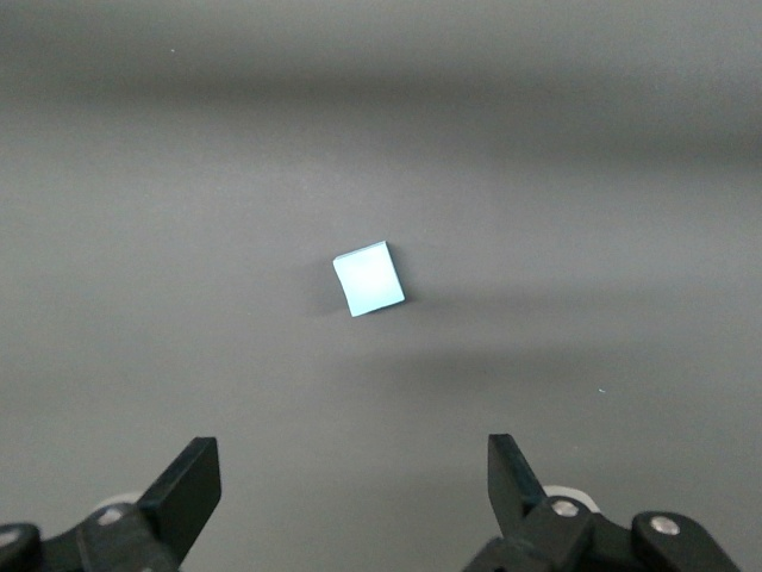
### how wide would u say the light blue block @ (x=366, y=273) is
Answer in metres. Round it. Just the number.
0.06

